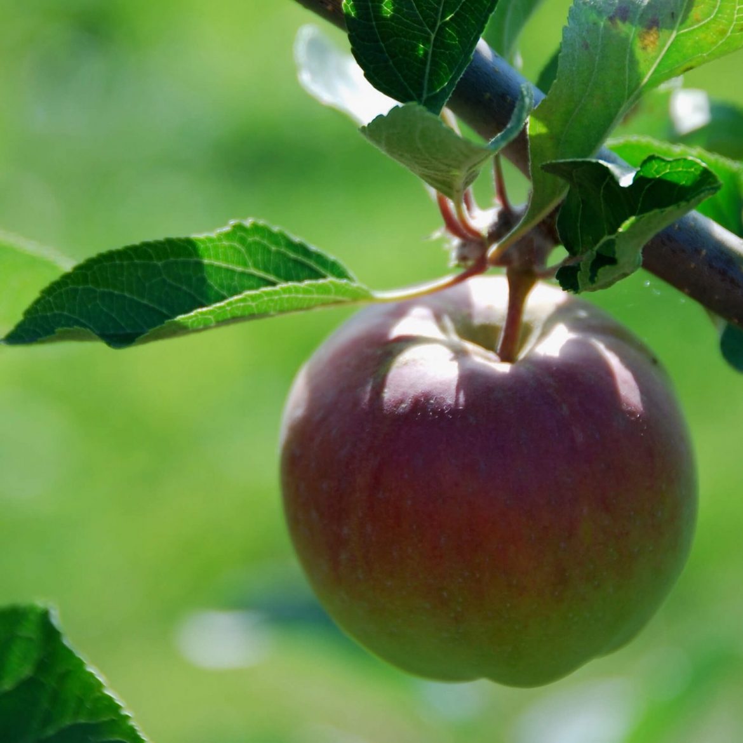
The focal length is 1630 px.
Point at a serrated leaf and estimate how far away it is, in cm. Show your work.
Location: (187, 287)
Edges: (8, 334), (341, 266)
Apparent span = sqrt((341 - 8)**2 + (334 - 266)**2) = 340 px
True span ~ 5.9 cm
Distance = focal length * true span / apparent span = 1630 * 5.9 / 340 = 28.3 cm
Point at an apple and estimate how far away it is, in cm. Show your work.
Location: (486, 484)
Edges: (287, 413), (685, 553)
Apparent span = sqrt((685 - 287)**2 + (553 - 413)**2) = 422 px
True span ~ 7.7 cm
Distance = focal length * true span / apparent span = 1630 * 7.7 / 422 = 29.7 cm
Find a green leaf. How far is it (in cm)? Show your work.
Location: (622, 213)
Edges: (558, 271), (698, 161)
Apparent span = sqrt((698 - 558)**2 + (271 - 161)**2) = 178 px
True span ~ 2.8 cm
Distance = focal length * true span / apparent span = 1630 * 2.8 / 178 = 25.6 cm
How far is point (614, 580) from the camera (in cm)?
29.5
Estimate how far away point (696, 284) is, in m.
0.279
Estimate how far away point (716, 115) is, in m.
0.371
